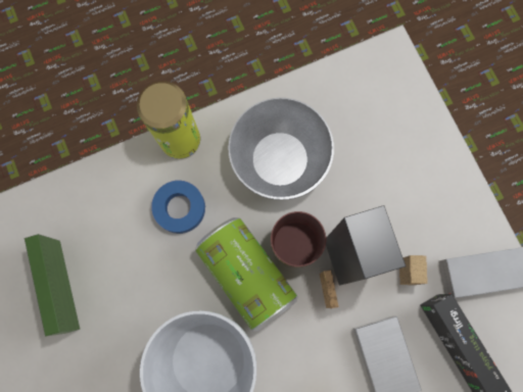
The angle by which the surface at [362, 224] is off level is 0 deg.
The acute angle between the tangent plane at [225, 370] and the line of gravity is 90 deg.
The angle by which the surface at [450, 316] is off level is 0 deg.
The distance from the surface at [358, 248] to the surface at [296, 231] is 0.185 metres.
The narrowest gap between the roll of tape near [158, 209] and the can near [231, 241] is 0.024 metres.
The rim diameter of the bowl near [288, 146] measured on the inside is 0.121 metres.
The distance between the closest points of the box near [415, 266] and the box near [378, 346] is 0.039 metres.
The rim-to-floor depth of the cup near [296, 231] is 0.059 metres.
